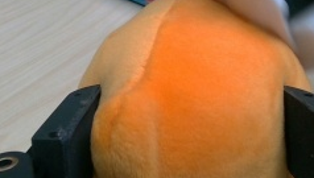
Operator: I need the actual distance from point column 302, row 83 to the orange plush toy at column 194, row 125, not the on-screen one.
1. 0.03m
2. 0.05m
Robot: 2
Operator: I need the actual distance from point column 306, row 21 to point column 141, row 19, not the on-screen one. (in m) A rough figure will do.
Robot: 0.06m
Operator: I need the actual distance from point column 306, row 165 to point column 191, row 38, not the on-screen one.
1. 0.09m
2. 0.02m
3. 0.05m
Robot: 3
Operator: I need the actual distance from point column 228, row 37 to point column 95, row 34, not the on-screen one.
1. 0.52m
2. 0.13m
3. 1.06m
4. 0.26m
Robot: 4
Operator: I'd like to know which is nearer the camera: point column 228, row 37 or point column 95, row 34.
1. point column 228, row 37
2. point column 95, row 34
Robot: 1
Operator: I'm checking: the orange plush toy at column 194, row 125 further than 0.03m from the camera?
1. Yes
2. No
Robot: 1
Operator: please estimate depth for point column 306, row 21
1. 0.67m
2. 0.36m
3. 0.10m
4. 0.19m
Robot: 3
